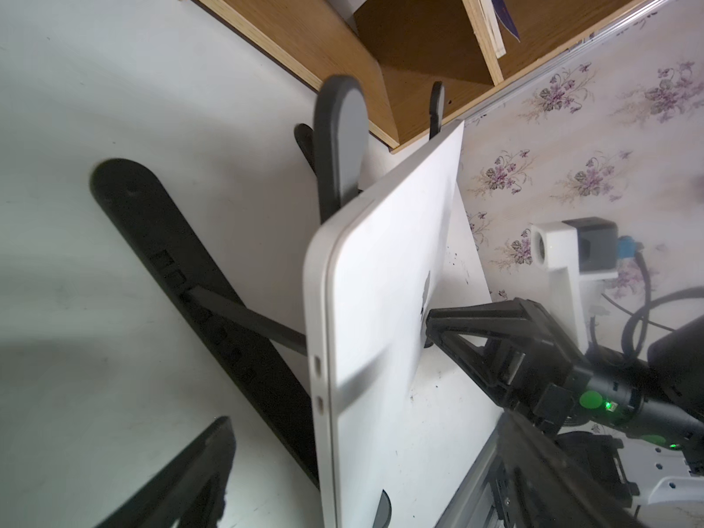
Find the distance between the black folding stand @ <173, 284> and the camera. ~16 cm
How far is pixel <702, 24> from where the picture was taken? ~58 cm
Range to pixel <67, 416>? ~12 cm
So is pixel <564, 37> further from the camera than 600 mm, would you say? nope
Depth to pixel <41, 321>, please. ~12 cm
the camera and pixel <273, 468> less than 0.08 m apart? nope
